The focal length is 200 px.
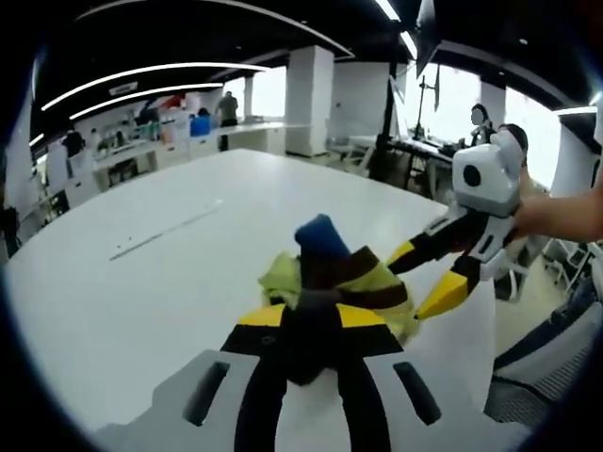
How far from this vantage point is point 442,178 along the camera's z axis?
5.452 feet

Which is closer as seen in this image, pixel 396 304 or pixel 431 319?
pixel 396 304

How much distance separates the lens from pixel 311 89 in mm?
3607

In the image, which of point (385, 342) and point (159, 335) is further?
point (159, 335)

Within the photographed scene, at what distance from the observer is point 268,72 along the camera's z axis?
14.716 ft

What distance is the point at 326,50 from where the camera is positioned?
3.36 metres

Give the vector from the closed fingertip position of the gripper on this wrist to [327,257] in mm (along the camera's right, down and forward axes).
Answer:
(19, -17, 63)

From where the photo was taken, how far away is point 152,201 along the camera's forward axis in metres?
0.44

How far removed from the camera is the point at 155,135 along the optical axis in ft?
11.96

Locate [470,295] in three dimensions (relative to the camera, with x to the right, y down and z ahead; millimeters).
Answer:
(252, 115, 221)

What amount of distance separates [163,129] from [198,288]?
2327mm

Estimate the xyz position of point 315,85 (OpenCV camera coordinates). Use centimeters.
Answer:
(11.9, -292.8, 357.1)

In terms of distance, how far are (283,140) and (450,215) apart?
10.486ft

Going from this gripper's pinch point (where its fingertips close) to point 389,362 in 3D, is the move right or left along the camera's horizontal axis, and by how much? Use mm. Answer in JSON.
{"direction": "right", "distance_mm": 31}

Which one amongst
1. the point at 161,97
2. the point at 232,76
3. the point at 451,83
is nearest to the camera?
the point at 451,83

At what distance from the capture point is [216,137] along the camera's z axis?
208.0cm

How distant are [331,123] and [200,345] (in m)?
5.30

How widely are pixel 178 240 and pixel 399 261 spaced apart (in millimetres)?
353

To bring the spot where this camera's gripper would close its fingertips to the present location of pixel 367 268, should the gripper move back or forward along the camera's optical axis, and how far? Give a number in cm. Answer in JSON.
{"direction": "forward", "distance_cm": 4.5}

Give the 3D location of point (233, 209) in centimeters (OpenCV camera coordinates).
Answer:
(-16.9, -2.7, 42.0)

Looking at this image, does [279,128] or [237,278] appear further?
[279,128]

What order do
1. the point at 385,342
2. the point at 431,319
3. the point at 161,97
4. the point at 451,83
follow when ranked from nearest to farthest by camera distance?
the point at 385,342, the point at 431,319, the point at 451,83, the point at 161,97

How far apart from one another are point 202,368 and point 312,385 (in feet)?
0.46

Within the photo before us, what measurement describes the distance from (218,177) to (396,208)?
0.55 meters

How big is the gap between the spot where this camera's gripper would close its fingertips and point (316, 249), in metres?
0.07

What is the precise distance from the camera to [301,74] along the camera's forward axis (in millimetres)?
3582

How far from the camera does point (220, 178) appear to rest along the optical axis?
1.951 feet
